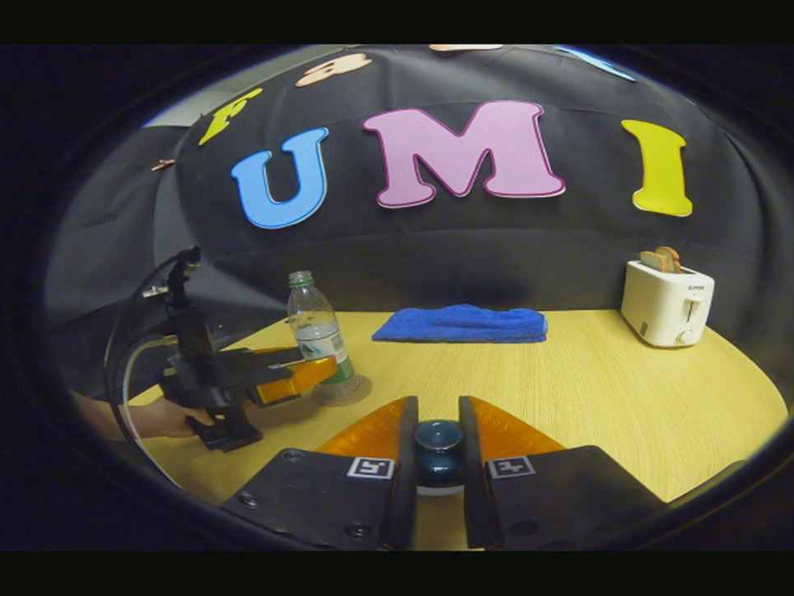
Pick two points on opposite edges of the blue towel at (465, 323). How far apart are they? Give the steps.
Physical span ≈ 33.8 cm
Edges: (385, 323), (547, 323)
Span in the image = 547 − 385 = 162 px
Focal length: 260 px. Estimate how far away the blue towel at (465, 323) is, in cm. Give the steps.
Depth = focal length × physical span / span in the image = 260 × 33.8 / 162 = 54.2 cm
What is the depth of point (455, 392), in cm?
35.6
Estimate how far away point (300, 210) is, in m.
0.540
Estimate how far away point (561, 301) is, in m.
0.564
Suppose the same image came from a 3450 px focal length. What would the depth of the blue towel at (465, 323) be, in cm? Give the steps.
Depth = focal length × physical span / span in the image = 3450 × 33.8 / 162 = 719.8 cm
